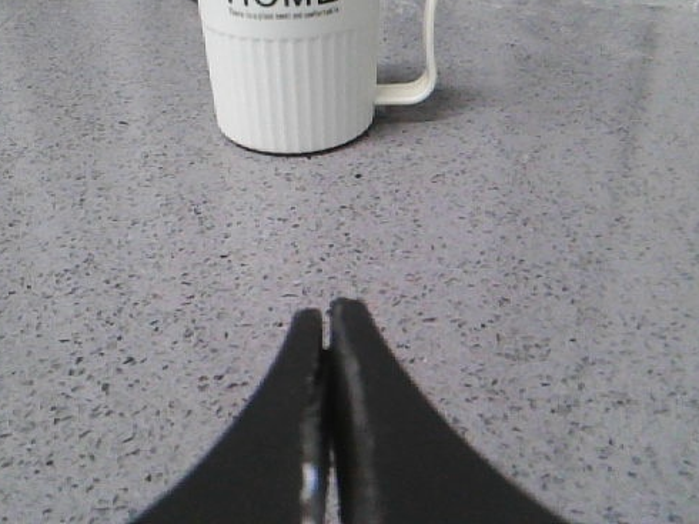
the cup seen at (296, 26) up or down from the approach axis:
Up.
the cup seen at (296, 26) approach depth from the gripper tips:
7.0 inches.
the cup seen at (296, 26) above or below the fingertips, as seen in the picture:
Above.
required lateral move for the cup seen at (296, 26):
Left.
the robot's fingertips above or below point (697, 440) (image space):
Above.
